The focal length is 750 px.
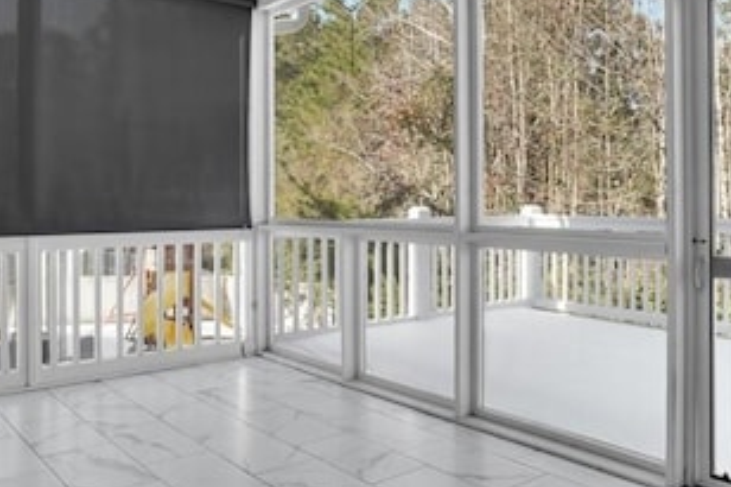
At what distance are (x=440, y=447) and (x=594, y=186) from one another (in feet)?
4.62

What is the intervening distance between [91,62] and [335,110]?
60.7 inches

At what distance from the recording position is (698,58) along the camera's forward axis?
2801 mm

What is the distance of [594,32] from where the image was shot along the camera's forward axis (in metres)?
3.39

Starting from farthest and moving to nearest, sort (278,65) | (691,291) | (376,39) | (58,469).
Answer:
(278,65) > (376,39) > (58,469) > (691,291)

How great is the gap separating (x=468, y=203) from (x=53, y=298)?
8.89 feet

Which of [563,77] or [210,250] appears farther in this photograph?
[210,250]

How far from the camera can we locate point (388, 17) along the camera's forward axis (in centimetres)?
460

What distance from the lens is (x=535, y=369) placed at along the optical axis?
14.5 ft

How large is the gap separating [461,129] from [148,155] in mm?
2326

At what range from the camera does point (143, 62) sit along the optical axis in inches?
201

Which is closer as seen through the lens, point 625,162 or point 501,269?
point 625,162

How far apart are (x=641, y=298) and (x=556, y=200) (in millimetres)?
1302

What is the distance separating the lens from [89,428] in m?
4.02

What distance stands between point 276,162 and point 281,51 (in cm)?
82

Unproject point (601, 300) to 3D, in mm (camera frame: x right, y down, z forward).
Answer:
(1571, 374, 4867)

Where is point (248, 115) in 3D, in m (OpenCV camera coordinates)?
(-0.83, -0.94, 5.58)

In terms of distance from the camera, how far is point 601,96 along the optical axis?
3362 millimetres

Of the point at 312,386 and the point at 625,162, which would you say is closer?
the point at 625,162

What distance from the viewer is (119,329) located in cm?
514

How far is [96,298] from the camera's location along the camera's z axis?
5.06m

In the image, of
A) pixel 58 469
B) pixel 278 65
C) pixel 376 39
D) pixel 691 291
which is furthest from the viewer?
pixel 278 65

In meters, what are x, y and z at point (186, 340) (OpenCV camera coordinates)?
(-1.22, 0.66, 5.49)
